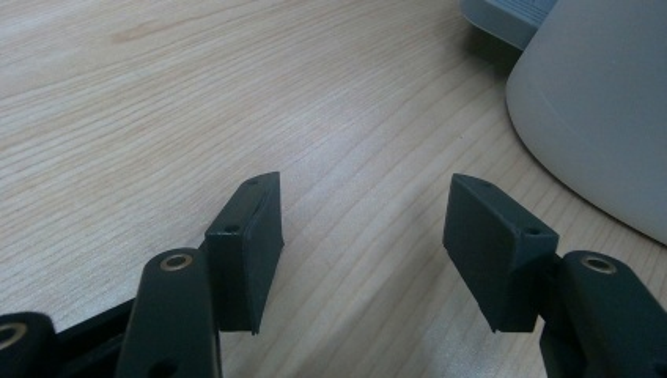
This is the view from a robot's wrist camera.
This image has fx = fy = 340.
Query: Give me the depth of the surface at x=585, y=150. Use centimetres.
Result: about 11.6 cm
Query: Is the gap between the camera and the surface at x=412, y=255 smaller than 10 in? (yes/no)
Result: yes
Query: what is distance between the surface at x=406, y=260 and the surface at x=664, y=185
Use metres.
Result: about 0.083 m
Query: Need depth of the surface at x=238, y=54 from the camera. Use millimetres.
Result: about 146 mm
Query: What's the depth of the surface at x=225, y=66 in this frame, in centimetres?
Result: about 14.1 cm
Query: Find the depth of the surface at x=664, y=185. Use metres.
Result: about 0.106 m
